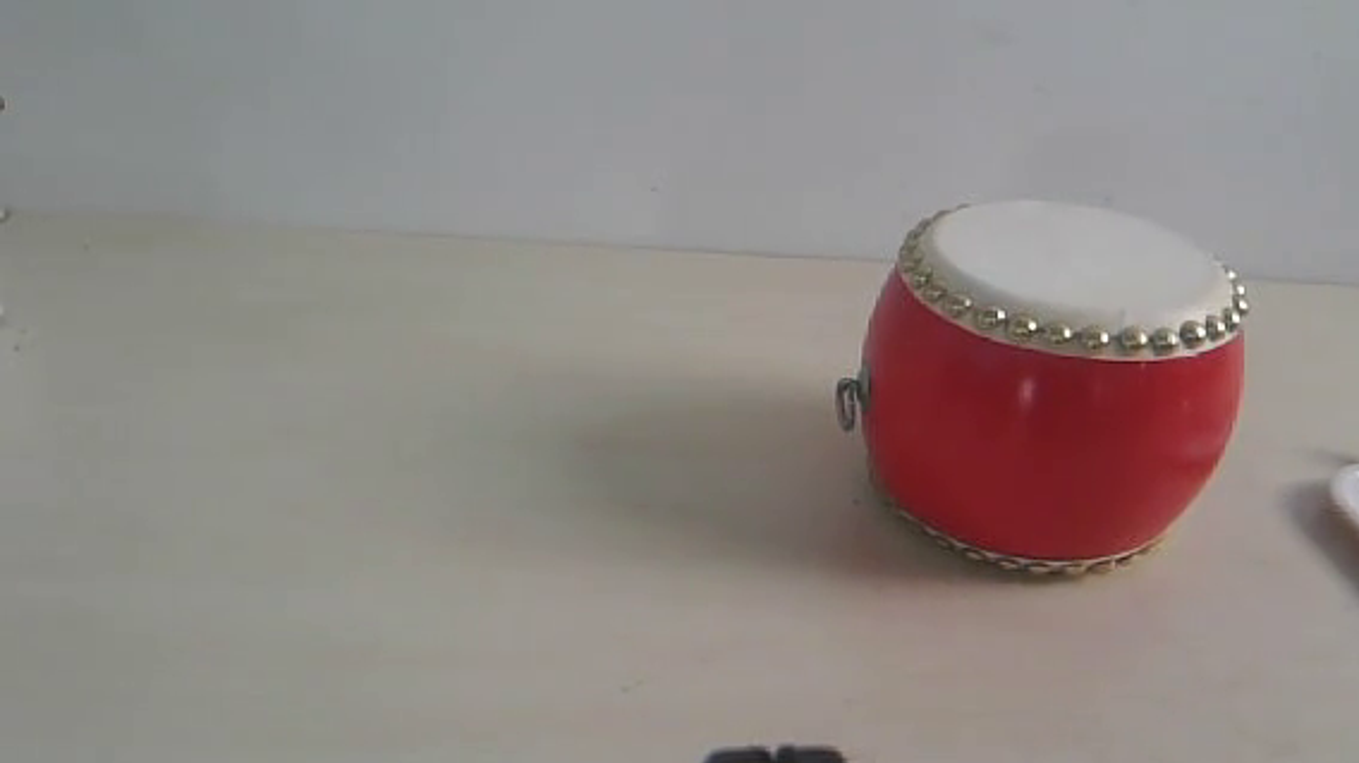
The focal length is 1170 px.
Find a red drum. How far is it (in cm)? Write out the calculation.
Pixel: (1053, 386)
Edge pixels: (874, 309), (1221, 458)
Size in pixels = √((1221 − 874)² + (458 − 309)²) = 378 px
Physical size ≈ 13.5 cm
Depth = focal length × physical size ÷ size in pixels = 1170 × 13.5 ÷ 378 = 41.8 cm
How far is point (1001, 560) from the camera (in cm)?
43.1
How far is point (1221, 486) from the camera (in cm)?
50.0
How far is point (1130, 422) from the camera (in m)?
0.39
